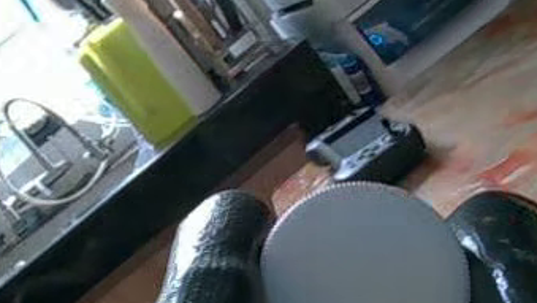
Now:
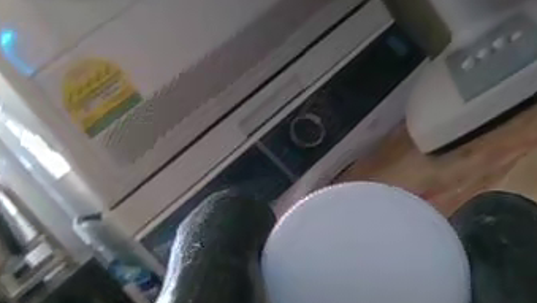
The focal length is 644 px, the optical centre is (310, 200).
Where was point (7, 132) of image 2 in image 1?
out of view
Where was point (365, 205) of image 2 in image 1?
moved
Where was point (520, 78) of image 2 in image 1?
out of view
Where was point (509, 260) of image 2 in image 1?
on the gripper
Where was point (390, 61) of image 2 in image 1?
out of view
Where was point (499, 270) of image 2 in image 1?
on the gripper
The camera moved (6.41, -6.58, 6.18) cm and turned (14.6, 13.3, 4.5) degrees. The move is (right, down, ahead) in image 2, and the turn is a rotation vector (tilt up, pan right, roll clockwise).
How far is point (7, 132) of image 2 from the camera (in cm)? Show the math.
Same point in image 1: out of view, so can't triangulate
Depth by eye ≈ 94.9 cm
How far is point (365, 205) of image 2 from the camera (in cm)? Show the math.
Same point in image 1: it moved, so can't triangulate
Depth by eye ≈ 8.8 cm
